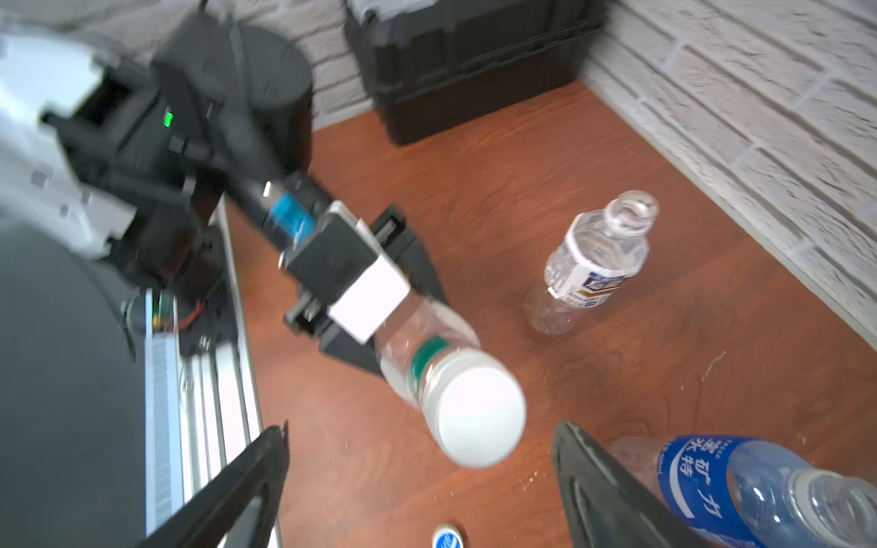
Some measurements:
Looking at this photo, what's the depth of the small white cap at pixel (473, 398)? (in m) Roughly is fine. Answer: About 0.11 m
what depth is the black toolbox at pixel (455, 60) at
(in m) Roughly is fine. Answer: About 0.46 m
the small white cap at pixel (473, 398) broader than 0.09 m Answer: No
